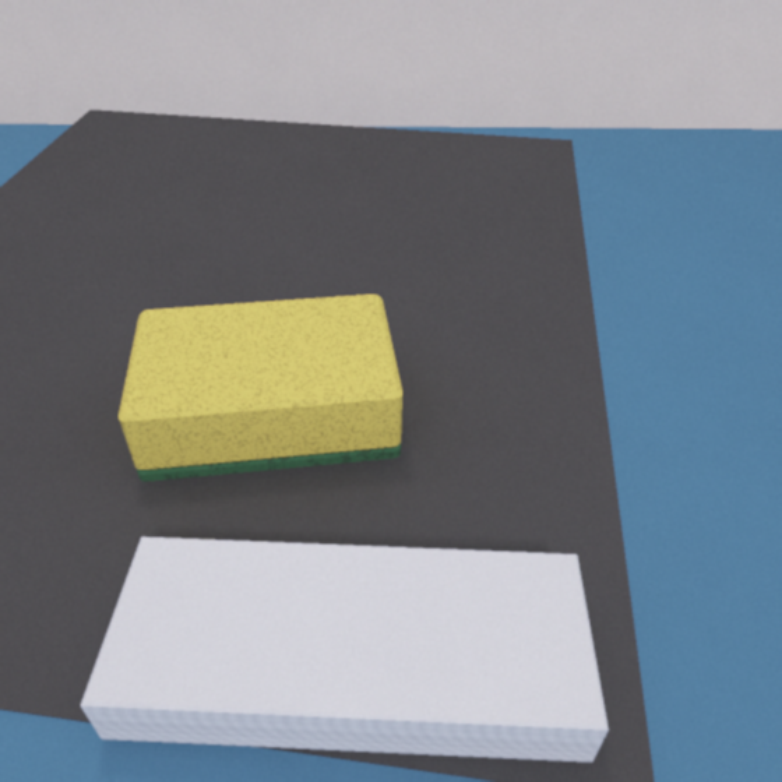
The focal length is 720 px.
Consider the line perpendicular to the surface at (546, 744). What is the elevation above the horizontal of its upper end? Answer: 0°
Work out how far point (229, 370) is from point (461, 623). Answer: 13 cm
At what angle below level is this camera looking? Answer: 42°
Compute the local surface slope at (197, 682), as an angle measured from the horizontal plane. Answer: 0°
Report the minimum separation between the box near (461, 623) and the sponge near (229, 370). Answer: 4 cm
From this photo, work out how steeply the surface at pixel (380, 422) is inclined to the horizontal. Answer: 90°
